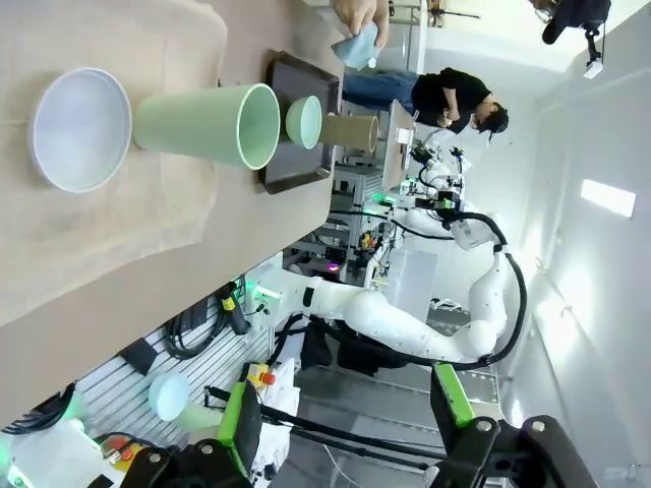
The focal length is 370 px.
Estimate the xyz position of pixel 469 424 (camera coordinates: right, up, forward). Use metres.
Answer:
(0.043, -0.050, 0.092)

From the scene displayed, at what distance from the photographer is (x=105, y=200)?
1.293ft

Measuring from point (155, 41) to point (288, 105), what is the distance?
0.415 meters

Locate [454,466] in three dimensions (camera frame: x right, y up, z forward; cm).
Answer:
(3.3, -5.3, 7.7)

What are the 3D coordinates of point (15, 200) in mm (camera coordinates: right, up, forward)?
(-290, 49, 265)

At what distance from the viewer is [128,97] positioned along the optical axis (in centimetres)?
36.9

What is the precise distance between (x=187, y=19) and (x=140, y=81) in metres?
0.127

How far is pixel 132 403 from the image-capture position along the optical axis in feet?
2.296

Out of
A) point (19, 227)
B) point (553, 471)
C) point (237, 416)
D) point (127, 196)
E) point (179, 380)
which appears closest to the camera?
point (553, 471)

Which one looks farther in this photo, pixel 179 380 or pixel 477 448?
pixel 179 380

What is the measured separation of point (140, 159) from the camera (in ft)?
1.422

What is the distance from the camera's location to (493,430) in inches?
3.41

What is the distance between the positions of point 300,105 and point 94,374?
0.702 meters

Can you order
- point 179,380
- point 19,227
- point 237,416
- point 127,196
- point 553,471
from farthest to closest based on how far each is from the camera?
point 179,380 → point 127,196 → point 19,227 → point 237,416 → point 553,471

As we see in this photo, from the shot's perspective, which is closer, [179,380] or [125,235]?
[125,235]

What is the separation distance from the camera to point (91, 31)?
11.16 inches

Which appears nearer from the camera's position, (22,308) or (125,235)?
(22,308)

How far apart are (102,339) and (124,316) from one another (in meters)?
0.052

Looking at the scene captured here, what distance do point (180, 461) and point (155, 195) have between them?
462mm

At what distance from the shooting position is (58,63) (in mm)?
262

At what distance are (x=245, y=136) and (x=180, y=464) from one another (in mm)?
365

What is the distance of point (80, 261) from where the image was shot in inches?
15.15

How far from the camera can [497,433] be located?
86mm
